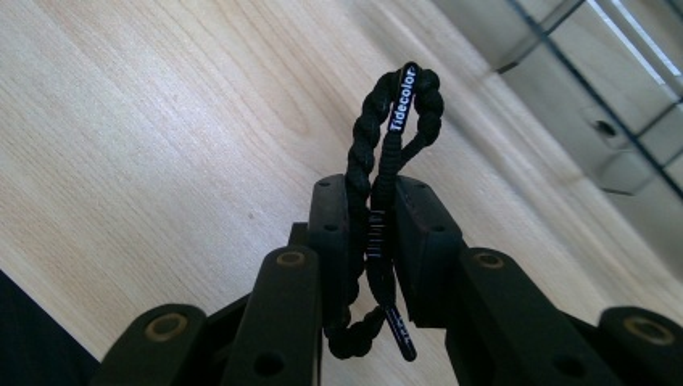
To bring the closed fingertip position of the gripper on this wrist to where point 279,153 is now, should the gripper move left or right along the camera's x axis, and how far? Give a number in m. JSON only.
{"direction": "left", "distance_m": 0.034}

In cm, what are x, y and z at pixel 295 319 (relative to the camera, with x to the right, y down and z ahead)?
(-0.7, 2.0, 5.6)

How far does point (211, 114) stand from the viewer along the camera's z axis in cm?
14.0

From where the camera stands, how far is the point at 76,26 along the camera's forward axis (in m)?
0.136

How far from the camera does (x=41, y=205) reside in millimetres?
145

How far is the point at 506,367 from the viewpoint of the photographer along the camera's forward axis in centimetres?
5.1

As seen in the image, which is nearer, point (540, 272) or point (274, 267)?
point (274, 267)

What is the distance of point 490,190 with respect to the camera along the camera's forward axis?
14.2 centimetres

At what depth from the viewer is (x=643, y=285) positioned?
0.479ft

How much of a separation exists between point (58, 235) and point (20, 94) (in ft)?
0.193

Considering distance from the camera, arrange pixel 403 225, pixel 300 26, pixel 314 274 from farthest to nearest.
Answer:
pixel 300 26
pixel 403 225
pixel 314 274

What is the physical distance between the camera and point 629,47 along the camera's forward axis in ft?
0.441

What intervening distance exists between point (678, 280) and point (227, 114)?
19.8cm

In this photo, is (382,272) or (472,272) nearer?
(472,272)

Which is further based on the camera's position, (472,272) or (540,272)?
(540,272)

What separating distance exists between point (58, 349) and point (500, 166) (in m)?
0.204

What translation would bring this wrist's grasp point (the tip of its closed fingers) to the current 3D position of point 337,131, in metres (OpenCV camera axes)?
(-0.010, -0.031, 0.027)

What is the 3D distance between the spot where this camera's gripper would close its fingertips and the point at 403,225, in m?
0.027

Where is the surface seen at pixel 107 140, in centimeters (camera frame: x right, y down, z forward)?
(-9.5, -2.1, 14.1)

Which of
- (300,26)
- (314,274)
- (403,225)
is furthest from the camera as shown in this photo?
(300,26)

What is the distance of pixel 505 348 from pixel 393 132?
53 mm

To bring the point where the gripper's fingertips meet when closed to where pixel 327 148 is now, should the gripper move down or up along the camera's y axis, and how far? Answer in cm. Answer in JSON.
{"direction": "up", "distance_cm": 2.4}

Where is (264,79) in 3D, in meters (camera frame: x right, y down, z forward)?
(-0.030, -0.045, 0.138)

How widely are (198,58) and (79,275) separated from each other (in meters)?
0.105

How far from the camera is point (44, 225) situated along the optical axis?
5.74 inches

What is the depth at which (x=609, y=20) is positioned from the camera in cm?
13.3

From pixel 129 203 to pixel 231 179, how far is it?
0.044 metres
